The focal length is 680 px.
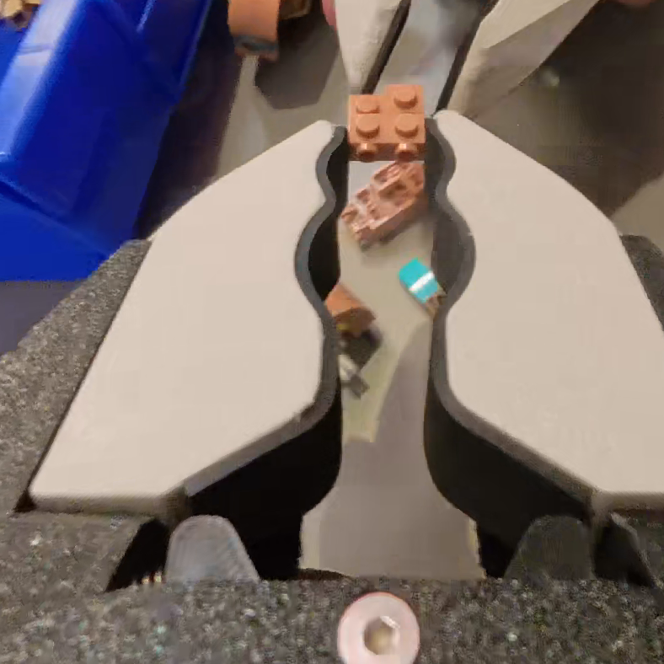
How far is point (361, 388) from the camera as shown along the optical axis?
0.199 metres

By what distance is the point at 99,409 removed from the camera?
7.7 cm

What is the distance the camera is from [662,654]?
54mm

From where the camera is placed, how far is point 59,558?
0.066 m

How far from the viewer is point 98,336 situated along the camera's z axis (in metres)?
0.084

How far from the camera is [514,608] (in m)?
0.057

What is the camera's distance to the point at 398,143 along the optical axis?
13.3 centimetres

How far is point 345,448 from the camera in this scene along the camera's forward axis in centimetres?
19.5

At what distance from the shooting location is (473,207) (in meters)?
0.097
